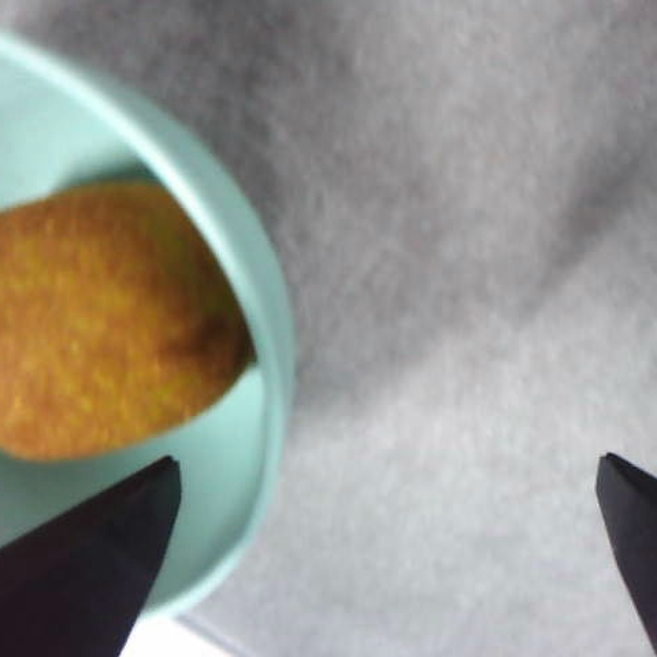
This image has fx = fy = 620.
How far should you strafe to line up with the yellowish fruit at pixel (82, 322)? Left by 5.7 centimetres
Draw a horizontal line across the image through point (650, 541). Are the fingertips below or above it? Above
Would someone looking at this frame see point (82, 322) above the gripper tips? Yes
